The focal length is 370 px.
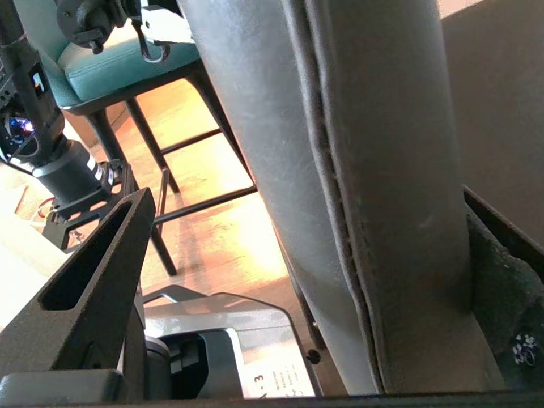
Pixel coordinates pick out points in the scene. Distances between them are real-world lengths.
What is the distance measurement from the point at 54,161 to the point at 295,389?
0.47 meters

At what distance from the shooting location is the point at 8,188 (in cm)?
174.6

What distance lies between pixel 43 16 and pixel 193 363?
0.73 meters

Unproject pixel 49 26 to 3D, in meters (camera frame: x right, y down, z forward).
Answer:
(-0.456, -0.362, 0.725)

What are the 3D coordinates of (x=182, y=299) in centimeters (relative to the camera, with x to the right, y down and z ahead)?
(-17.0, 18.2, 68.7)

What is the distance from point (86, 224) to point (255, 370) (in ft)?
1.09

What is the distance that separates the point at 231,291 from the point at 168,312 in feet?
0.99

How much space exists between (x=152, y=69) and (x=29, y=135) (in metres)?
0.29

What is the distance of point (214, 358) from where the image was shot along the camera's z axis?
0.57 metres

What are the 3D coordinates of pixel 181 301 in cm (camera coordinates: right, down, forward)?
(-17.1, 18.4, 68.2)

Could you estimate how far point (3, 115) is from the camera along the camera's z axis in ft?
1.51

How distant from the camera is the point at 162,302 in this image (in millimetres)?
704

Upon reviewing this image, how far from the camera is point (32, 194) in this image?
1669 mm

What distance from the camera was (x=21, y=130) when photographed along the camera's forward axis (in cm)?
47.8

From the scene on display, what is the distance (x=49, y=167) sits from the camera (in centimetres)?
51.4

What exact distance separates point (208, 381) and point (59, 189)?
0.36 meters

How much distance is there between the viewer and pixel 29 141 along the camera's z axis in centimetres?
48.6

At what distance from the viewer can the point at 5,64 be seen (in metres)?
0.43
